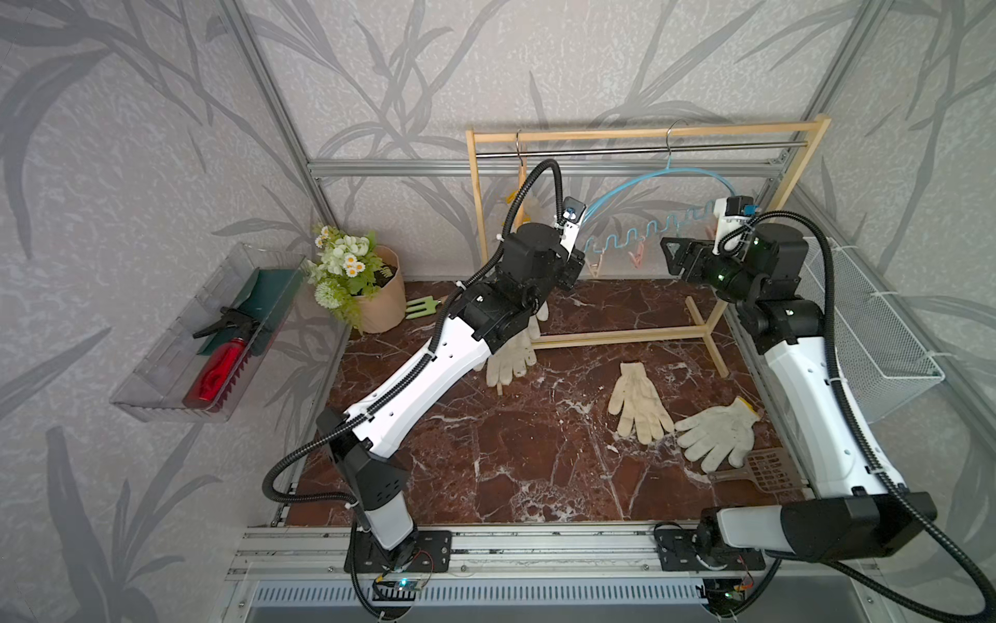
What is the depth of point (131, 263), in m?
0.550
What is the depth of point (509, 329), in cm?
49.5
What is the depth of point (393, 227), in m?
1.118
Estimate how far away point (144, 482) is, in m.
0.581
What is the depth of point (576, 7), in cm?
73.7
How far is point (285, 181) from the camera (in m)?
0.908
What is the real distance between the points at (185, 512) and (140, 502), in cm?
9.4
